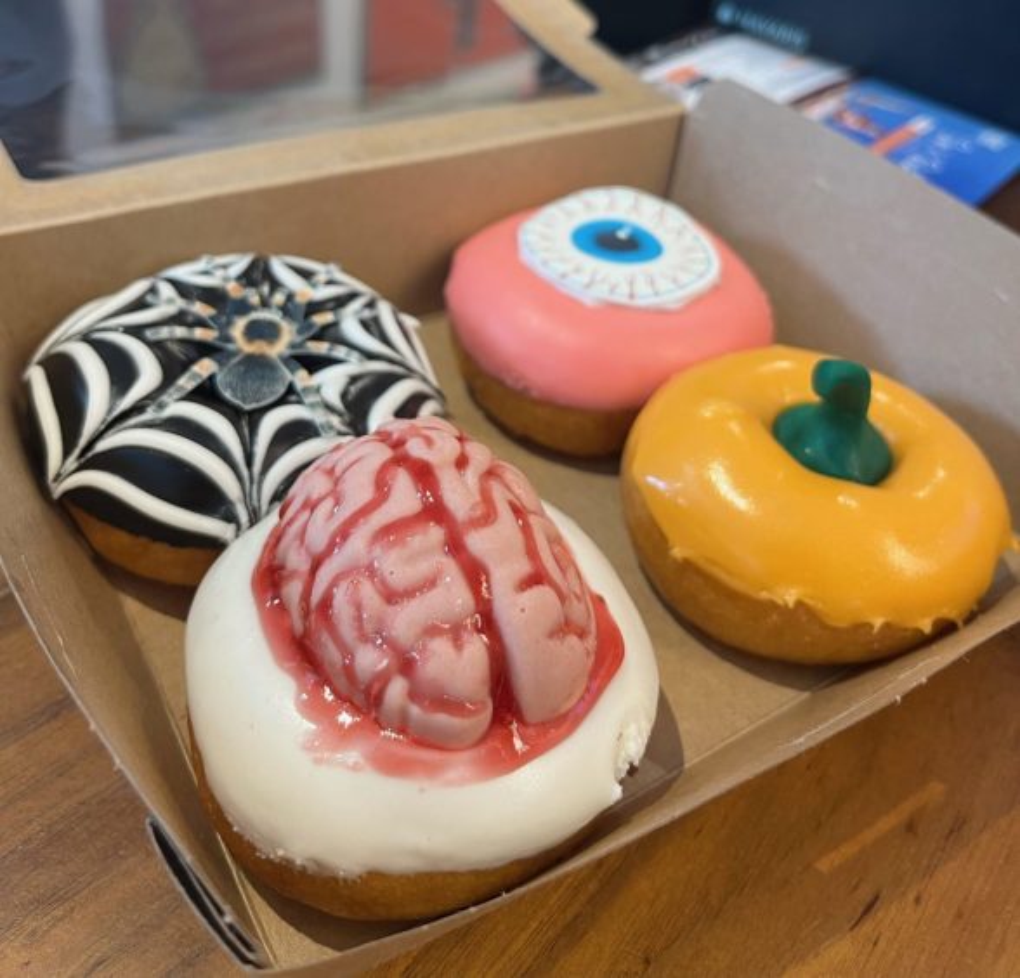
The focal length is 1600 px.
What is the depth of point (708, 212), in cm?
51.4
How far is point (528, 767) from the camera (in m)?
0.33
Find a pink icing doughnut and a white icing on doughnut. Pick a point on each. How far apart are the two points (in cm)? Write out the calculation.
Pink icing doughnut: at (585, 326), depth ≈ 43.3 cm
White icing on doughnut: at (370, 798), depth ≈ 32.2 cm
Difference across the image ≈ 11.7 cm
Depth difference = 43.3 − 32.2 = 11.1 cm
Total distance = √(difference across the image² + depth difference²) = √(11.7² + 11.1²) = 16.1 cm
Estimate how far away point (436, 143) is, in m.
0.47
